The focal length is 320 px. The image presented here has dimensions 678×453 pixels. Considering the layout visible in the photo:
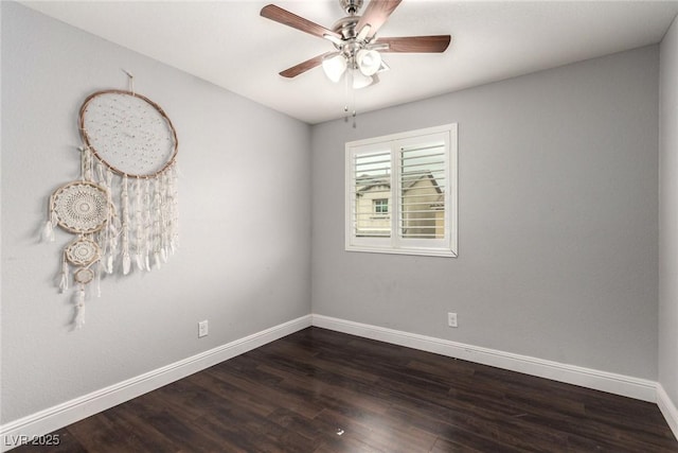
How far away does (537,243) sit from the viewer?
2.54 meters

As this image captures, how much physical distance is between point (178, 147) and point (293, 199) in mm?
1376

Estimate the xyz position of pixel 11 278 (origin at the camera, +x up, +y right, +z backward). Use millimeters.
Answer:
(-280, -1769, -1742)

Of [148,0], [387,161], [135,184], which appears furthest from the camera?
[387,161]

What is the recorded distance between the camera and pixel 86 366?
2018mm

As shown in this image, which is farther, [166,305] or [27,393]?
[166,305]

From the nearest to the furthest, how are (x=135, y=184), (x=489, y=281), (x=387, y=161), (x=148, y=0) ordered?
(x=148, y=0)
(x=135, y=184)
(x=489, y=281)
(x=387, y=161)

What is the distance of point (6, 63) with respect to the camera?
5.63 ft

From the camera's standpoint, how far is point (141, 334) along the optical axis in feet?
7.52

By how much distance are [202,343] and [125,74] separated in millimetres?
2093

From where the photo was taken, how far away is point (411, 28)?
6.40ft

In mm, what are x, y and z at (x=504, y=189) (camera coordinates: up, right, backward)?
(307, 1375, -2678)

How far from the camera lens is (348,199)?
11.7ft

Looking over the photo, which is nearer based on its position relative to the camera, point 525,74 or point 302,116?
point 525,74

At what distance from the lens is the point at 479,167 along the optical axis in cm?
279

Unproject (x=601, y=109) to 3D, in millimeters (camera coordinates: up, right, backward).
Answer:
(833, 1875, -2309)

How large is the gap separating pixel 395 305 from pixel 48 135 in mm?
2947

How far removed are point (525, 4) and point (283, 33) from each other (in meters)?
1.40

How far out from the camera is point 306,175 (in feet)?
12.5

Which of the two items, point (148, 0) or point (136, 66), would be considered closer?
point (148, 0)

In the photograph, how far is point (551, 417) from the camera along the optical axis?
200 cm

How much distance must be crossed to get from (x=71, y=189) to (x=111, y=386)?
129 centimetres

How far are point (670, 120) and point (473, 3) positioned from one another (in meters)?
1.40
